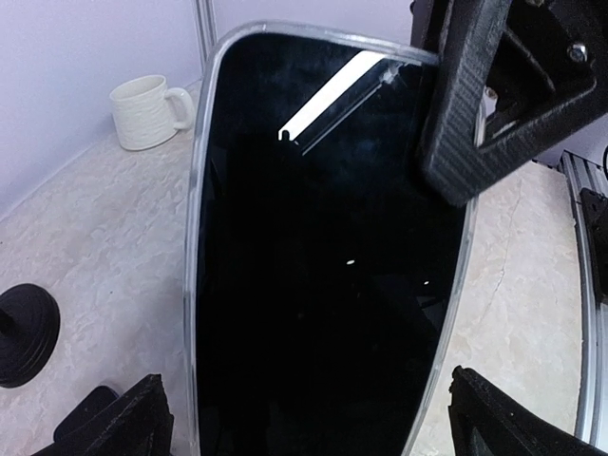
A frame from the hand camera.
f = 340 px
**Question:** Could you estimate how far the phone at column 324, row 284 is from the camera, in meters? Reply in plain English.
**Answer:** The camera sees the phone at column 324, row 284 at a depth of 0.084 m.

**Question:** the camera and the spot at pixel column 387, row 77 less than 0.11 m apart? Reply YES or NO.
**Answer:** YES

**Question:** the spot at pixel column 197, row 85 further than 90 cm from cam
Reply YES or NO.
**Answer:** NO

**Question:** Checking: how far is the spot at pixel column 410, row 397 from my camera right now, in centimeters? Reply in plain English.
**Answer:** The camera sees the spot at pixel column 410, row 397 at a depth of 9.1 cm.

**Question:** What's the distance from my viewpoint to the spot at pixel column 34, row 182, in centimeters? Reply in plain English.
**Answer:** In this image, the depth of the spot at pixel column 34, row 182 is roughly 41.9 cm.

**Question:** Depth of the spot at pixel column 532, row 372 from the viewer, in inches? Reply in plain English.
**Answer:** From the viewpoint of this photo, the spot at pixel column 532, row 372 is 8.2 in away.

